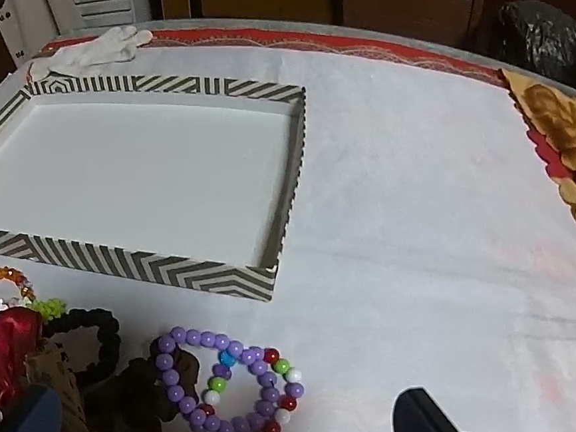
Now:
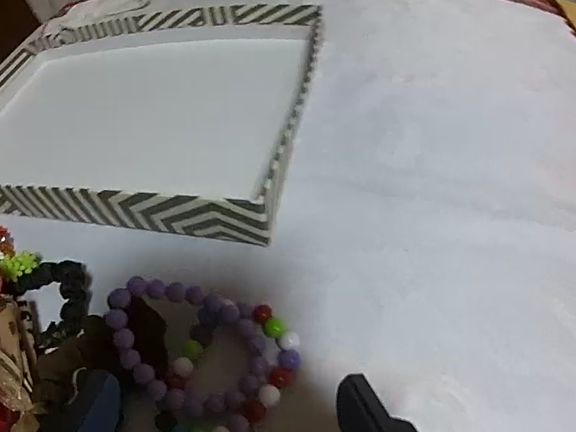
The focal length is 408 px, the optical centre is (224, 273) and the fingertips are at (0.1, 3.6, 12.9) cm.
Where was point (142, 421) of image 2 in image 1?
out of view
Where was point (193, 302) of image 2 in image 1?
[219, 347]
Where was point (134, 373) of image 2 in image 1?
[180, 404]
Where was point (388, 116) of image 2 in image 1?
[360, 192]
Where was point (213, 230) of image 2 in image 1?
[227, 289]
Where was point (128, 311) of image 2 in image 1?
[174, 355]
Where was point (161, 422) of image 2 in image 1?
out of view
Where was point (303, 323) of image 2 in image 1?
[302, 362]
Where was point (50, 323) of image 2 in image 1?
[89, 364]
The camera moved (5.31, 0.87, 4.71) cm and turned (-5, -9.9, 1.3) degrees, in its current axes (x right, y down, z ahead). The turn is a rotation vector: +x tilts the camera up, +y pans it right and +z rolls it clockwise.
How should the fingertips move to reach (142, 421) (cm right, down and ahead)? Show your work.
Same point in image 1: out of view, so can't triangulate
Depth by eye ≈ 17.8 cm
Right of the camera ≈ -3.8 cm
Down from the camera ≈ 6.8 cm
Offset = (right, down, depth) - fingertips = (-3.8, 6.8, 17.8) - (0.1, 3.6, 12.9) = (-3.9, 3.2, 4.9) cm
Would the fingertips close on that exact spot? no
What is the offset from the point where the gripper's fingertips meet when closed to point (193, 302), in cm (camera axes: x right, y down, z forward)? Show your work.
Same point in image 1: (219, 347)
Lens distortion: small
Without the rotation = (219, 347) rotated by (5, 9.9, -1.3) degrees = (291, 311)
Shift in x = 291 - 193 = 98 px
Pixels from centre = 291 - 224 = 67 px
Depth = (focal length · move right - pixels from centre · move ahead) / shift = (408 · 5.31 - 67 · 4.71) / 98 = (2166.48 - 315.57) / 98 = 1850.91 / 98 = 18.9 cm
Right of the camera = (x - centre x) · depth / focal length = (193 - 224) · 18.9 / 408 = -1.4 cm
Down from the camera = (y - centre y) · depth / focal length = (302 - 273) · 18.9 / 408 = 1.3 cm
Offset = (right, down, depth) - fingertips = (-1.4, 1.3, 18.9) - (0.1, 3.6, 12.9) = (-1.5, -2.3, 6.0) cm
Would the fingertips close on that exact spot? no
